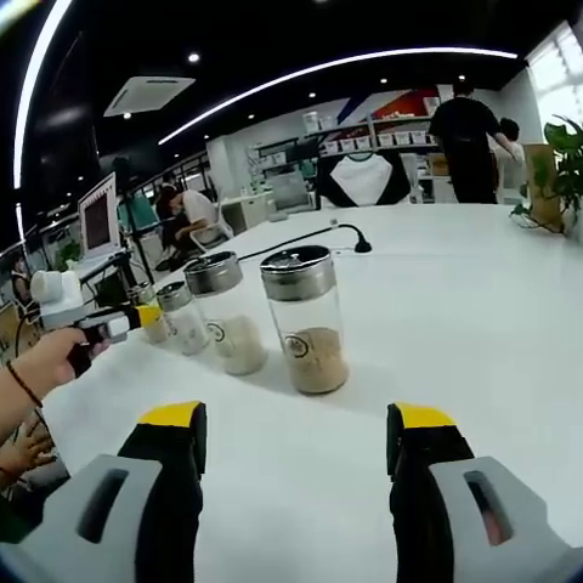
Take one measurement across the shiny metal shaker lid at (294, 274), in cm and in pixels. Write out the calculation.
True size ≈ 5.0 cm
Edge pixels: (262, 281), (333, 267)
Size in the image = √((333 - 262)² + (281 - 267)²) = 72 px
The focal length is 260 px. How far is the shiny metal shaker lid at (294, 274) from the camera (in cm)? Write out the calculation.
Distance = focal length · true size / size in the image = 260 · 5.0 / 72 = 18.1 cm
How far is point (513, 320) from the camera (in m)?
0.22
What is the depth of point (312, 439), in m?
0.17
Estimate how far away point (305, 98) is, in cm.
428.1
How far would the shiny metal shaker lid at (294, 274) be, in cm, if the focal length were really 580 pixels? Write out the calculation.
Distance = focal length · true size / size in the image = 580 · 5.0 / 72 = 40.3 cm
